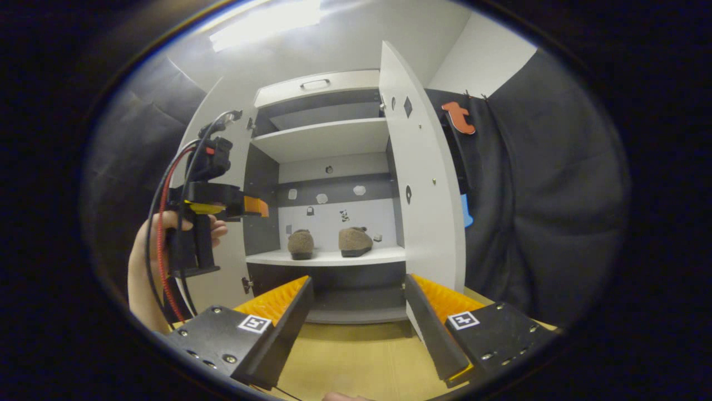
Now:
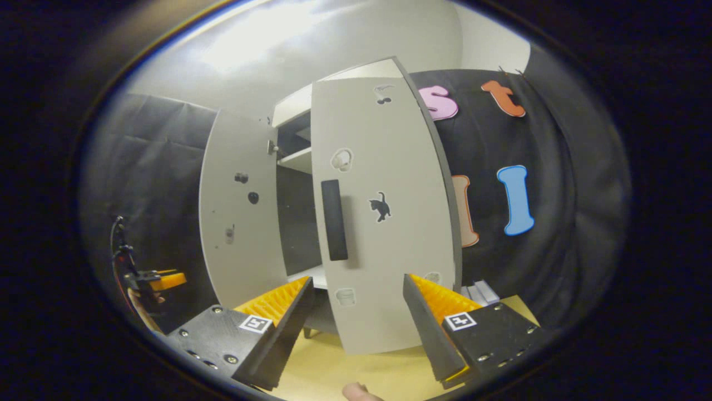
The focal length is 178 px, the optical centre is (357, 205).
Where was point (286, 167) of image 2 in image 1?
[255, 146]
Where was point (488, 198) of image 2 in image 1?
hidden
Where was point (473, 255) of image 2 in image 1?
hidden
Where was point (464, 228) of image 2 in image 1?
hidden
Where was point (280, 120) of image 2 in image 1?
[262, 102]
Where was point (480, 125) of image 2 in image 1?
hidden
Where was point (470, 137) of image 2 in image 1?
hidden
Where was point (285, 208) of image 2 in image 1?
[249, 185]
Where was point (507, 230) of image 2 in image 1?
hidden
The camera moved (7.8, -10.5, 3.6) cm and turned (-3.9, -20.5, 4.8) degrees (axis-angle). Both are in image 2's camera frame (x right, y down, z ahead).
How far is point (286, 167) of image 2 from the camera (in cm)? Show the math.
In image 1: (255, 146)
Lens distortion: too large to triangulate
Depth by eye ≈ 60.1 cm
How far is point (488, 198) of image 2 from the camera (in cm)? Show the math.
In image 1: hidden, so can't triangulate
Depth by eye ≈ 55.6 cm
